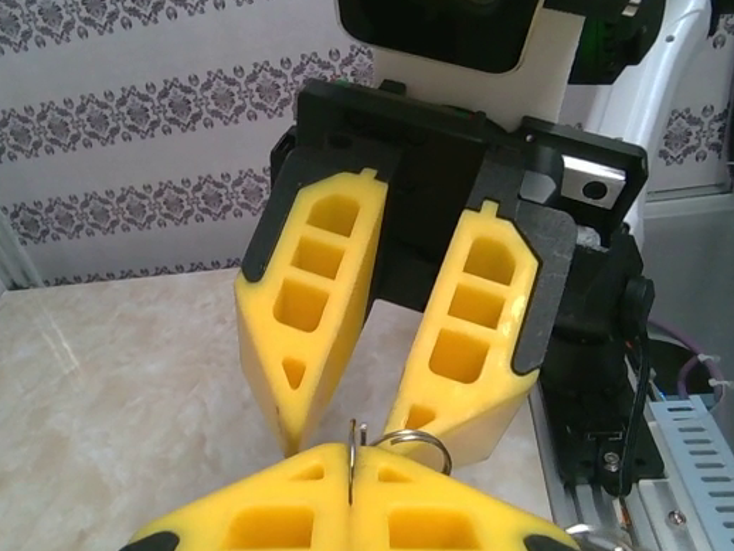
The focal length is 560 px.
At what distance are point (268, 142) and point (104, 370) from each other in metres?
0.34

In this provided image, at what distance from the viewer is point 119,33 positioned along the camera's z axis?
2.153 ft

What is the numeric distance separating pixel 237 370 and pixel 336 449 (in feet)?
1.64

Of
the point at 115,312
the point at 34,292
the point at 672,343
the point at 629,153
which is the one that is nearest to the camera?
the point at 629,153

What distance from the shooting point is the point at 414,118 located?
14.1 cm

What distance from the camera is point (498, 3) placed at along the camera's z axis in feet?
0.37

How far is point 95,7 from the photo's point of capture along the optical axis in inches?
25.26

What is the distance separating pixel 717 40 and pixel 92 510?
2.502ft

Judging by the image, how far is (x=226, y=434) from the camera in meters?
0.50

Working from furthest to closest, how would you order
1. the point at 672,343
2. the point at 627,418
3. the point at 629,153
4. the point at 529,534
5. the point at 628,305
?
1. the point at 672,343
2. the point at 627,418
3. the point at 628,305
4. the point at 629,153
5. the point at 529,534

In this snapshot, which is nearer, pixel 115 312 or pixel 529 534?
pixel 529 534

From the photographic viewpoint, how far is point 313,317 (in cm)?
12.5

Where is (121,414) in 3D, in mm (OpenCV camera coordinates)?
(-243, 137, 540)

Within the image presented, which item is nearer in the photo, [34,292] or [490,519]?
[490,519]

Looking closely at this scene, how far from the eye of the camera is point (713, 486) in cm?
37.9

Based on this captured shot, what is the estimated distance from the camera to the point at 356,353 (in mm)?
555

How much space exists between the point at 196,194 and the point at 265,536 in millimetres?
747

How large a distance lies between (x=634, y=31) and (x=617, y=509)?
0.991 feet

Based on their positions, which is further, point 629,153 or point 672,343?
point 672,343

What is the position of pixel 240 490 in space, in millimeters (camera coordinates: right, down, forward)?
(-17, 29, 75)

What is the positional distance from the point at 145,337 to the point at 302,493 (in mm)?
621

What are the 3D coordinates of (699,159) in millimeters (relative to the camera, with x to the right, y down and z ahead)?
(397, -139, 674)

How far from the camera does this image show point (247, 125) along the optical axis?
2.318 feet
